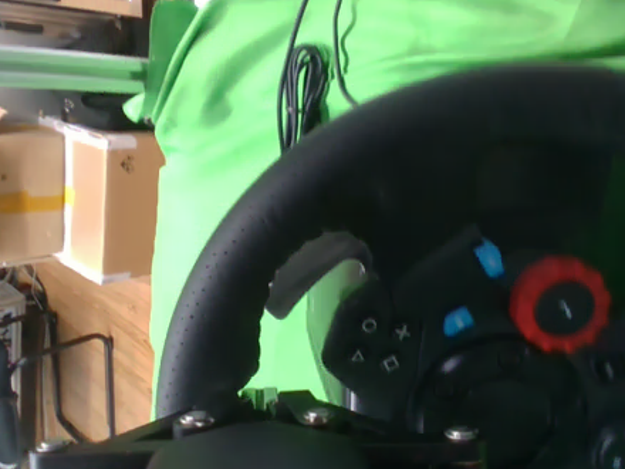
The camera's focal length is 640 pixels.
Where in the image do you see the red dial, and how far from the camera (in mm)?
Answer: (563,303), 248mm
